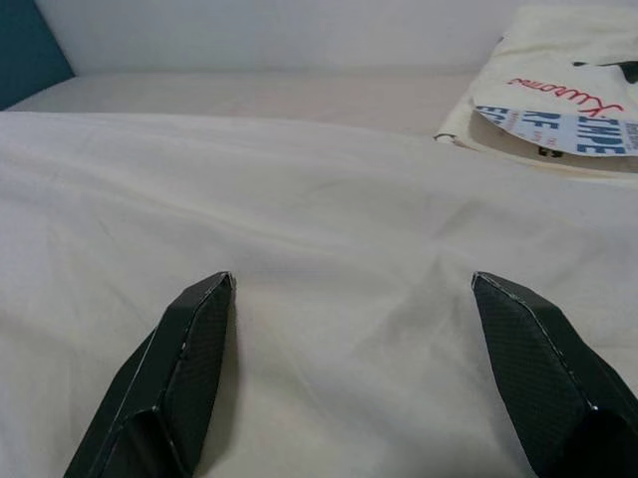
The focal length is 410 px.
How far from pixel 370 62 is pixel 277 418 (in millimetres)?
880

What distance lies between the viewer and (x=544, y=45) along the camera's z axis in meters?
0.66

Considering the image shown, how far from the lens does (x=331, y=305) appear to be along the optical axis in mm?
111

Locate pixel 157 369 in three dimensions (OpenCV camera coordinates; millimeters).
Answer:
(-28, 24, 71)

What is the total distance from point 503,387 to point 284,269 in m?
0.06

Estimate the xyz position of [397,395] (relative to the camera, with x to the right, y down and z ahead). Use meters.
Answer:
(0.018, 0.037, 0.094)

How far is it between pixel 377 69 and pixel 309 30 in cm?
16.7

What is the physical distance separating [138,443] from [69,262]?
75 millimetres

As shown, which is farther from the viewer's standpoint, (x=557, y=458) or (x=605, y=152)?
(x=605, y=152)

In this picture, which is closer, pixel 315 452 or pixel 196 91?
pixel 315 452

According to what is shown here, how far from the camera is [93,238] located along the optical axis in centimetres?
12.8

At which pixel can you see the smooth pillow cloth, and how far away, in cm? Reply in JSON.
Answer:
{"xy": [330, 188], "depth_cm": 14.7}

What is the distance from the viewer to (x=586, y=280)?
4.70 inches

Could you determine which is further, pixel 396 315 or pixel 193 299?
pixel 396 315

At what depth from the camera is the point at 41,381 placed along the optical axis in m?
0.09

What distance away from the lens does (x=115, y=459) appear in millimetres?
61

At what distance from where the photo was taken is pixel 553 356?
7.5 centimetres

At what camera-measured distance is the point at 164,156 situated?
159 mm
